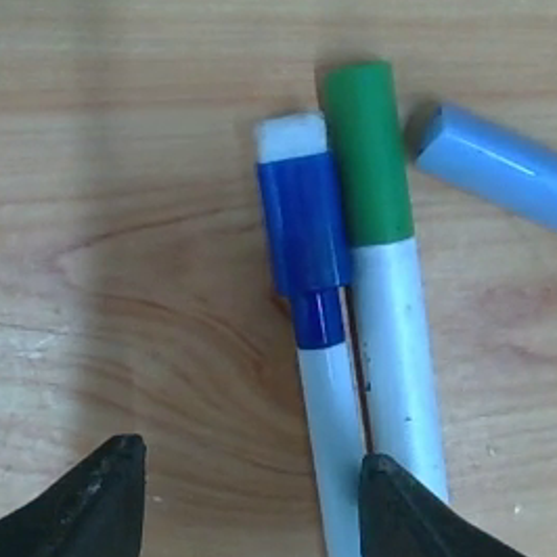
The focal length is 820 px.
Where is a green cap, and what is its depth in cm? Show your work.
Pixel: (359, 105)
Edges: (354, 66), (381, 244)
Span in the image = sqrt((381 - 354)^2 + (244 - 66)^2) = 180 px
Actual span: about 3.0 cm
Distance from the camera = focal length * actual span / span in the image = 820 * 3.0 / 180 = 13.7 cm
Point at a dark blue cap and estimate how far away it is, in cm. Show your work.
Pixel: (298, 189)
Edges: (294, 160), (324, 346)
Span in the image = sqrt((324 - 294)^2 + (346 - 160)^2) = 188 px
Actual span: about 3.2 cm
Distance from the camera = focal length * actual span / span in the image = 820 * 3.2 / 188 = 14.0 cm
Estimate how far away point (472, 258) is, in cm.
15.4
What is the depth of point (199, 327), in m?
0.153
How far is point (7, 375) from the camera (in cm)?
15.2
